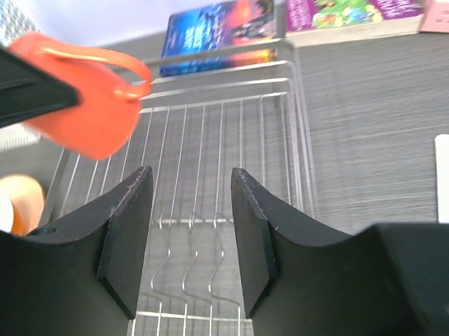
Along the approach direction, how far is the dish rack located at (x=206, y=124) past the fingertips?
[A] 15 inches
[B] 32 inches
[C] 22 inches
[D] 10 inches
D
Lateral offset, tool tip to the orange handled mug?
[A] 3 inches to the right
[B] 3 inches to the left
B
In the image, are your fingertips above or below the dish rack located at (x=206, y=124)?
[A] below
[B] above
A
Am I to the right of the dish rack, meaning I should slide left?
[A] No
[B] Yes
A
